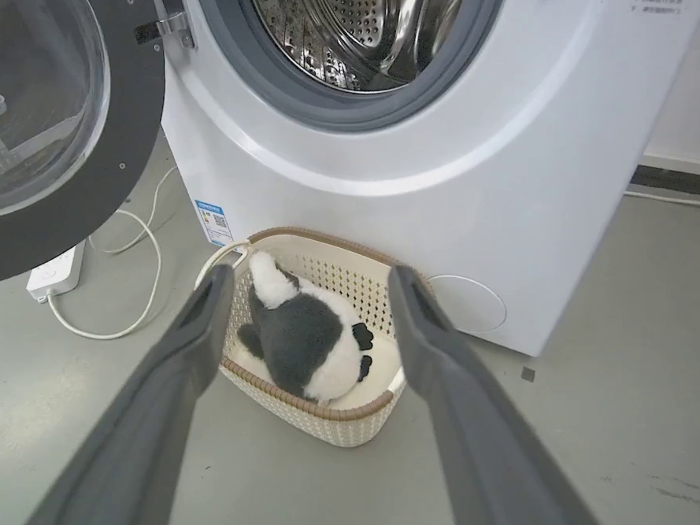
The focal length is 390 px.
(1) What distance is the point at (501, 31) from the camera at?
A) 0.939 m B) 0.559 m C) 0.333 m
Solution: C)
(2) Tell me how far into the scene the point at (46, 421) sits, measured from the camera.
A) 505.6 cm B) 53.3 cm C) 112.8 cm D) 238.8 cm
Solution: B)
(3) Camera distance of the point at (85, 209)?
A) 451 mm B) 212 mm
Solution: A)
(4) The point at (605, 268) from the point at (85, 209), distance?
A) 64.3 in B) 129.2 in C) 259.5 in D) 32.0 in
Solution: D)
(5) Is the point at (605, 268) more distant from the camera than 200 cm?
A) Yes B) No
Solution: B)
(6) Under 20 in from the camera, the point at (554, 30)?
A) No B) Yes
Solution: B)
